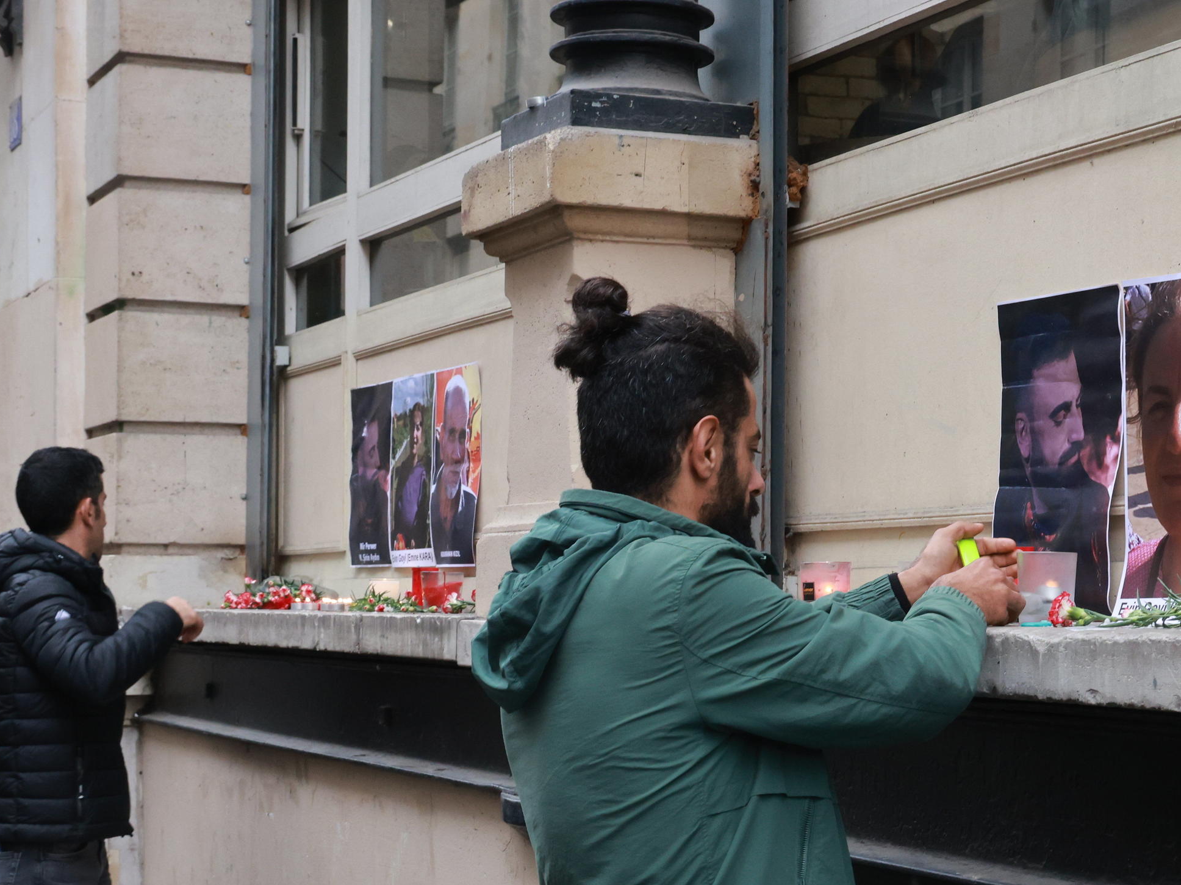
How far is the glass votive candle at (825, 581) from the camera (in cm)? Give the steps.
Edge pixels: (799, 581), (850, 581)
Actual size ≈ 11.0 cm
Size in pixels = 850 - 799 = 51 px
Focal length ≈ 1730 px
Distance from the camera = focal length · actual size / size in pixels = 1730 · 11.0 / 51 = 373.1 cm
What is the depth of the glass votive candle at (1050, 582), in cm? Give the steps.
Edge pixels: (1044, 551), (1044, 622)
Actual size ≈ 13.2 cm
Size in pixels = 622 - 551 = 71 px
Distance from the camera = focal length · actual size / size in pixels = 1730 · 13.2 / 71 = 321.6 cm
